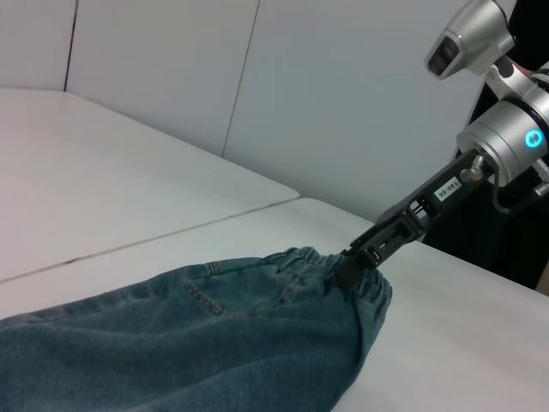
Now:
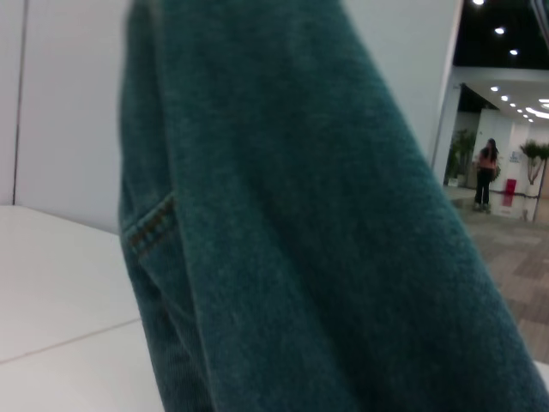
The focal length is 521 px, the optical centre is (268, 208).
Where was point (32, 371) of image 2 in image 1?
[175, 248]
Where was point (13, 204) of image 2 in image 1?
[65, 90]
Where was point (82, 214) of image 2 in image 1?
[138, 111]
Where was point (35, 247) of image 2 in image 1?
[112, 139]
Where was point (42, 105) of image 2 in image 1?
out of view
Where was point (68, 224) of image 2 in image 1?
[125, 118]
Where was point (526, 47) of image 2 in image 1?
out of view
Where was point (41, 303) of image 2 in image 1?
[149, 193]
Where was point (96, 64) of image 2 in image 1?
out of view
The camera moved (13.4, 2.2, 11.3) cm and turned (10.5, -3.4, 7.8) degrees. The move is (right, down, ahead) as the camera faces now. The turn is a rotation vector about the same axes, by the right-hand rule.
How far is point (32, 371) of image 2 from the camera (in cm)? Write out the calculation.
Match in image 1: (175, 248)
Lens distortion: small
Without the rotation = (175, 248) rotated by (-10.5, 3.4, -7.8) degrees = (217, 356)
Disparity in x = 217 - 32 = 185 px
Pixels from centre = 217 - 268 = -51 px
Depth = (focal length * move right - pixels from centre * move ahead) / disparity = (521 * 13.4 - (-51) * 11.3) / 185 = (6981.4 - (-576.3)) / 185 = 7557.7 / 185 = 40.9 cm
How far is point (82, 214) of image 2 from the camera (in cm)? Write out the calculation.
Match in image 1: (138, 111)
Lens distortion: small
Without the rotation = (138, 111) rotated by (-10.5, 3.4, -7.8) degrees = (167, 224)
Disparity in x = 167 - 82 = 85 px
Pixels from centre = 167 - 268 = -101 px
Depth = (focal length * move right - pixels from centre * move ahead) / disparity = (521 * 13.4 - (-101) * 11.3) / 85 = (6981.4 - (-1141.3)) / 85 = 8122.7 / 85 = 95.6 cm
